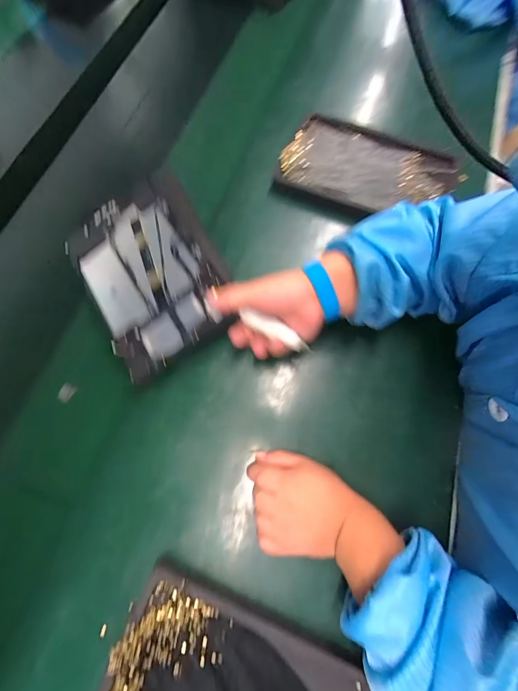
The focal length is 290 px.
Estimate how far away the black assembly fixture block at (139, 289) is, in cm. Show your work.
Edges: (108, 199), (190, 347)
Real size ≈ 21.0 cm
Apparent size = √((190 - 108)² + (347 - 199)²) = 169 px
Depth = focal length · real size / apparent size = 290 · 21.0 / 169 = 36.0 cm
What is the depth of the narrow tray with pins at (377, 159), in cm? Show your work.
Edges: (294, 134), (455, 189)
Real size ≈ 25.0 cm
Apparent size = √((455 - 294)² + (189 - 134)²) = 170 px
Depth = focal length · real size / apparent size = 290 · 25.0 / 170 = 42.6 cm
